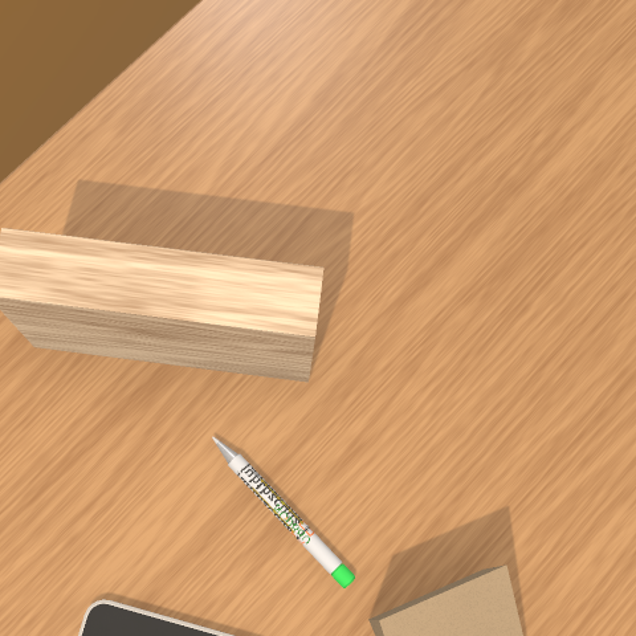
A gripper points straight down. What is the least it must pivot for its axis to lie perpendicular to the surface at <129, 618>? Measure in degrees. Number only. 1
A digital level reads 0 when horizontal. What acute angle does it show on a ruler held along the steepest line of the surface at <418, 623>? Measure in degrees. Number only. 44
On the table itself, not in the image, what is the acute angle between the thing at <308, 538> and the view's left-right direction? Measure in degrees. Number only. 46
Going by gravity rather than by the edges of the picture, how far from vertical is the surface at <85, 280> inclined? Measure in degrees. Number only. 90
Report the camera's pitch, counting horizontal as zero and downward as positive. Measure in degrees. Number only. 74
